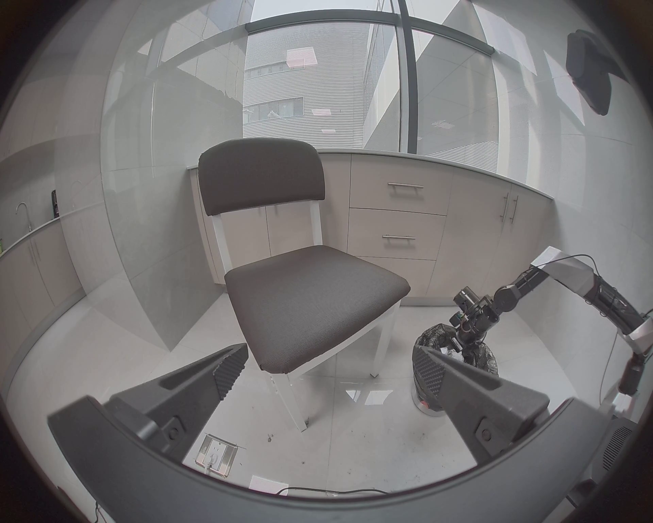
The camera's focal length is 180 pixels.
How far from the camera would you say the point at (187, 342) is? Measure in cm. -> 68.7 cm
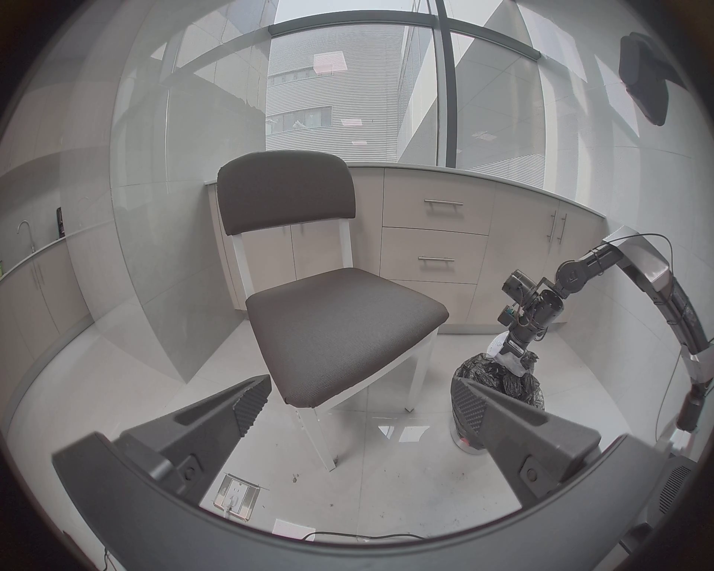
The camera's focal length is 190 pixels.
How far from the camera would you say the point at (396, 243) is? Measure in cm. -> 74.6 cm
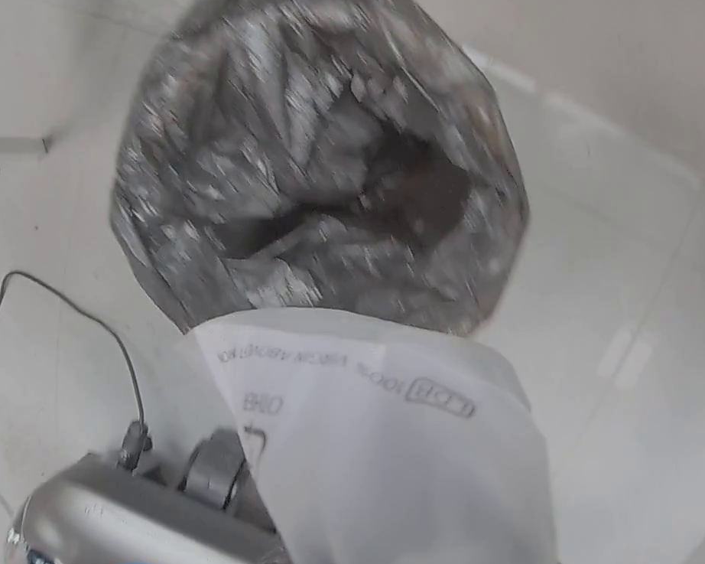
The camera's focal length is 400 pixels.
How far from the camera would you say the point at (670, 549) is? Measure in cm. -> 57.0 cm
